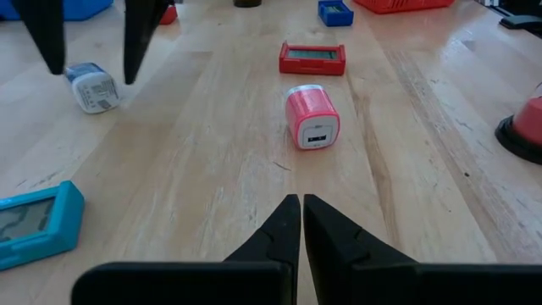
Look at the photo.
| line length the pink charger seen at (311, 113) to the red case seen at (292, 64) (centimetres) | 10.9 |
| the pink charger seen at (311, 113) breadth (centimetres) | 3.1 |
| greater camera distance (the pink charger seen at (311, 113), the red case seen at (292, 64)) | red case |
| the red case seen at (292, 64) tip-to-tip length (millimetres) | 61 |
